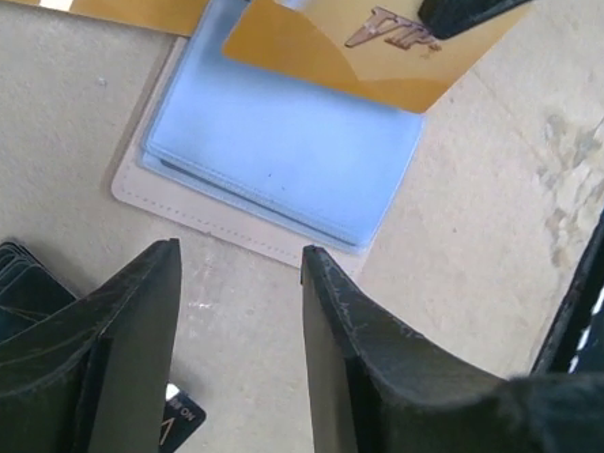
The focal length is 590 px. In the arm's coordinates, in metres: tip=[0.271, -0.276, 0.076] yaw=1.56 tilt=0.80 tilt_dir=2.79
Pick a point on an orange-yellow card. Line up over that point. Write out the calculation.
Orange-yellow card: at (332, 30)
Where the gripper would land: (188, 212)
Offset right in the image ≈ 0.032 m
Offset up in the image ≈ 0.059 m
Image right, in the arm's axes = (cos(yaw), sin(yaw)) = (cos(1.56), sin(1.56)) = (0.011, 1.000)
Image up, in the arm's axes = (-sin(yaw), cos(yaw)) = (-1.000, 0.011)
Move = offset right · image right + offset up · image up = 0.032 · (0.011, 1.000) + 0.059 · (-1.000, 0.011) = (-0.059, 0.033) m
New position = tip + move = (0.271, -0.276) + (-0.059, 0.033) = (0.212, -0.243) m
Length of the move = √((-0.059)² + 0.033²) = 0.068 m
Lined up to begin with (within 0.02 m)? 0.068 ≥ 0.02, so no
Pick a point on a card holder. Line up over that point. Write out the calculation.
Card holder: at (280, 146)
Where the gripper would land: (188, 212)
Offset right in the image ≈ 0.032 m
Offset up in the image ≈ 0.023 m
Image right, in the arm's axes = (cos(yaw), sin(yaw)) = (cos(1.56), sin(1.56)) = (0.011, 1.000)
Image up, in the arm's axes = (-sin(yaw), cos(yaw)) = (-1.000, 0.011)
Move = offset right · image right + offset up · image up = 0.032 · (0.011, 1.000) + 0.023 · (-1.000, 0.011) = (-0.023, 0.032) m
New position = tip + move = (0.271, -0.276) + (-0.023, 0.032) = (0.248, -0.244) m
Length of the move = √((-0.023)² + 0.032²) = 0.039 m
Lined up to begin with (within 0.02 m)? 0.039 ≥ 0.02, so no
